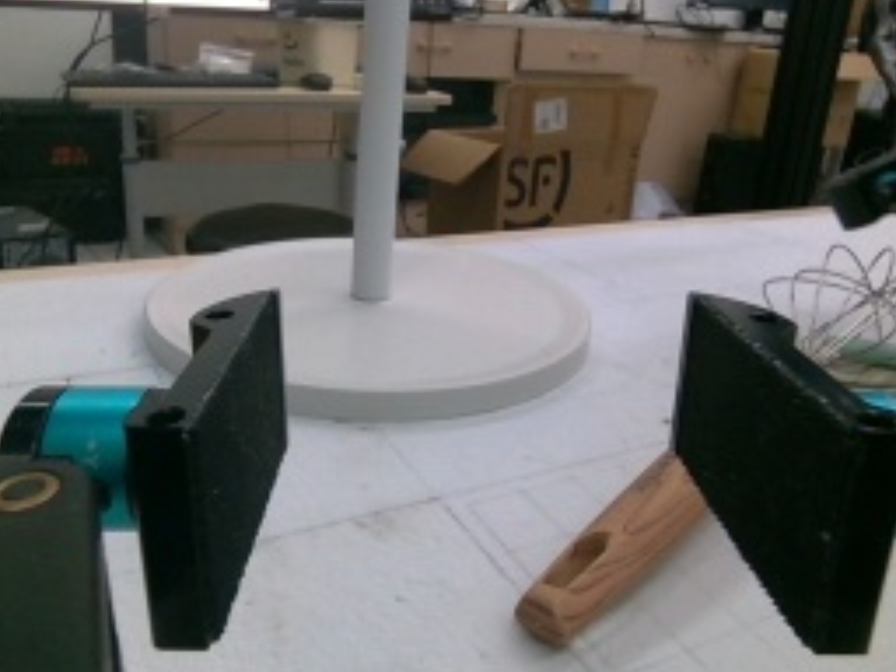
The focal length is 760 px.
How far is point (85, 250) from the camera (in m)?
2.644
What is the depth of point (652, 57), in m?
3.182
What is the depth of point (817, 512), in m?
0.074
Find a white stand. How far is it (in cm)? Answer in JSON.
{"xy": [442, 351], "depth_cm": 31.1}
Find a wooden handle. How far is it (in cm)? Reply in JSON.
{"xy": [638, 530], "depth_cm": 20.5}
